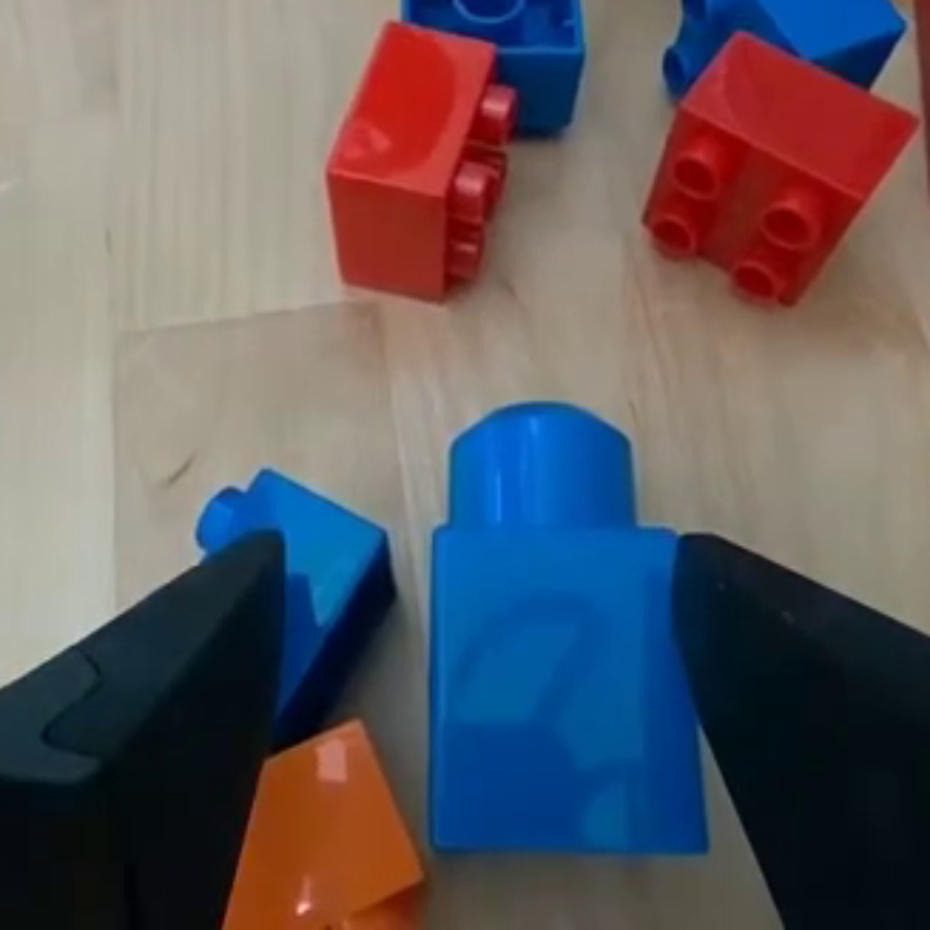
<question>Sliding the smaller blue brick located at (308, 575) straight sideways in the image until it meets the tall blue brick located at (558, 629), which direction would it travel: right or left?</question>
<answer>Right</answer>
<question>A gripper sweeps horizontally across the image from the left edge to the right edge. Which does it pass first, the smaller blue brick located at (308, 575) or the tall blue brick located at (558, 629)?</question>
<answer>The smaller blue brick</answer>
